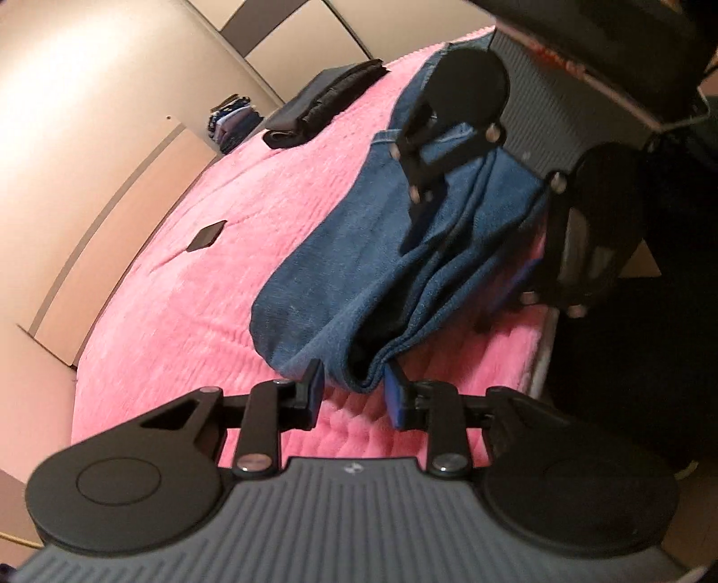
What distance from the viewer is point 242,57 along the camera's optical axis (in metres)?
1.71

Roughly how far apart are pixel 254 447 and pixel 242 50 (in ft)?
8.13

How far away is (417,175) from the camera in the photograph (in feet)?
0.79

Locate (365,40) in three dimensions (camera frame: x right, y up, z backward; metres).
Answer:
(0.011, 1.380, -1.405)

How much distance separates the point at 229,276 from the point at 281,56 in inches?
74.29

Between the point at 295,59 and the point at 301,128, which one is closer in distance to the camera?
the point at 301,128

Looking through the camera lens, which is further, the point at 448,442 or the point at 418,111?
the point at 418,111

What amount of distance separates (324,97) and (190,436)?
86.0cm

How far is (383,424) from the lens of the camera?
0.20 metres

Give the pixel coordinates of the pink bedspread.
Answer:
[180, 288]

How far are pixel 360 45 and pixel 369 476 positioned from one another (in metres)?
1.98

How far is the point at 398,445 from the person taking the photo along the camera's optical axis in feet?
0.60

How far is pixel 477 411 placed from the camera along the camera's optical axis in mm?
94

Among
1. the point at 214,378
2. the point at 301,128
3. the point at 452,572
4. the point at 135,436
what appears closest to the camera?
the point at 452,572

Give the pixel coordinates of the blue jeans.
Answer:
(360, 251)

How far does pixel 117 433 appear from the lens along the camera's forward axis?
0.198 ft

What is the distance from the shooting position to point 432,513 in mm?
49

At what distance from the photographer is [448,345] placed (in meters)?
0.21

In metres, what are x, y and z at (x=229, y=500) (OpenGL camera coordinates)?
(-0.025, -0.038, -0.051)
